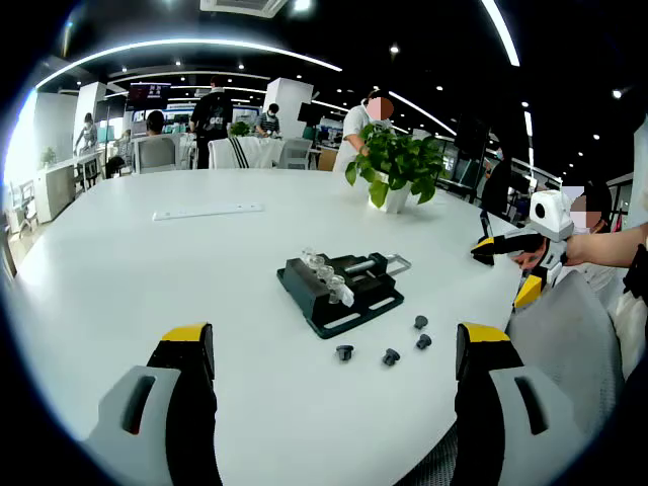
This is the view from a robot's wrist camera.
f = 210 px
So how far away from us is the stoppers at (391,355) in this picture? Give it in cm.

That's 20 cm.

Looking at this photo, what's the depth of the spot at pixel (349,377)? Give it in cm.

I'd estimate 19 cm.

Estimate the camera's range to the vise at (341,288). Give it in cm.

25 cm.

